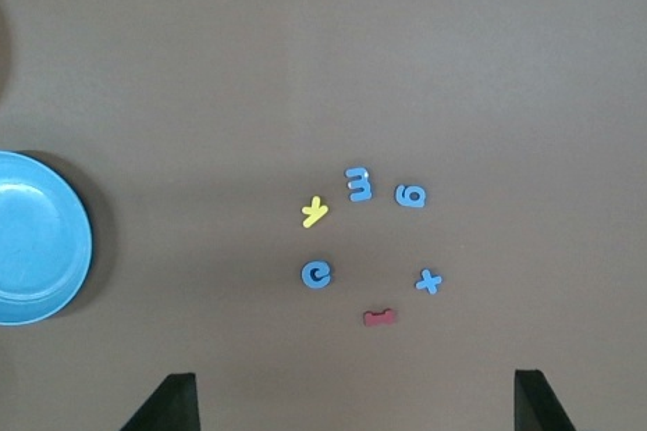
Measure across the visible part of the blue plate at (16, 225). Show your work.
Physical size ≈ 19.3 cm
Edges: (17, 155), (17, 324)
Apparent size = 324 - 155 = 169 px
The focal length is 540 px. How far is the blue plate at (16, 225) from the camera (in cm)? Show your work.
Depth = focal length × physical size / apparent size = 540 × 19.3 / 169 = 61.7 cm
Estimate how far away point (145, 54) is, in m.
0.587
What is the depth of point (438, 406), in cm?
63.9
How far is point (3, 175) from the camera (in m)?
0.599
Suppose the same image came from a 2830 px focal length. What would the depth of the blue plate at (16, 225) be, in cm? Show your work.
Depth = focal length × physical size / apparent size = 2830 × 19.3 / 169 = 323.2 cm
